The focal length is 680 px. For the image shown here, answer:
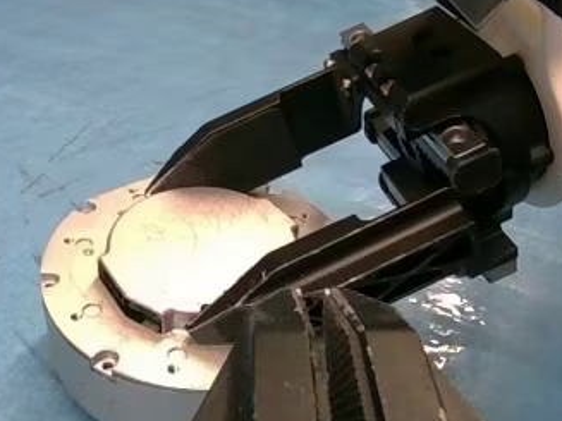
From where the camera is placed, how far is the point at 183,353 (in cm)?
17.6

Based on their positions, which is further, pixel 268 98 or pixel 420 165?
pixel 268 98

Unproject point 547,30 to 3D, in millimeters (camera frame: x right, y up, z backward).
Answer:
(63, 43, -164)

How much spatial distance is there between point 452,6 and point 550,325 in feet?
0.456

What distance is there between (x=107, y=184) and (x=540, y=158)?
0.198 meters

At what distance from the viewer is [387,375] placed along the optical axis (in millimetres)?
75

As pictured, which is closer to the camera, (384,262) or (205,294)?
(384,262)

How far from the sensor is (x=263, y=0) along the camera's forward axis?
572 mm

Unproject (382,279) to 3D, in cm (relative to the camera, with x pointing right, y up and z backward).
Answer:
(2.4, -1.7, -16.4)

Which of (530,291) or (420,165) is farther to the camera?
(530,291)

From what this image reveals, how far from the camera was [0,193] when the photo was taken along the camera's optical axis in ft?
0.960

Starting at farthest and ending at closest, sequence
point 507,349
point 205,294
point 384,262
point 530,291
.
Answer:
point 530,291, point 507,349, point 205,294, point 384,262

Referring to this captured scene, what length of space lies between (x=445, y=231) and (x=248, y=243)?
0.060 metres

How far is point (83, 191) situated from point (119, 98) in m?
0.101

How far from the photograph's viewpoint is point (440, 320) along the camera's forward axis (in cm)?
25.1

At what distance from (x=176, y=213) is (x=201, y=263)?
0.023 meters

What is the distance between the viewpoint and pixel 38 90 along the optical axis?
1.262 feet

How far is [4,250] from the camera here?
259 mm

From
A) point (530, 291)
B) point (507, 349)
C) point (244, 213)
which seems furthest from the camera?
point (530, 291)

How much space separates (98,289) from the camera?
19.2cm

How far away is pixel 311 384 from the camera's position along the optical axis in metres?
0.072

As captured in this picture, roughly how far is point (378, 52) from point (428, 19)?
1.6 cm

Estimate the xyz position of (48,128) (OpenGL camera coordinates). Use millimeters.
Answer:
(-120, 43, -348)
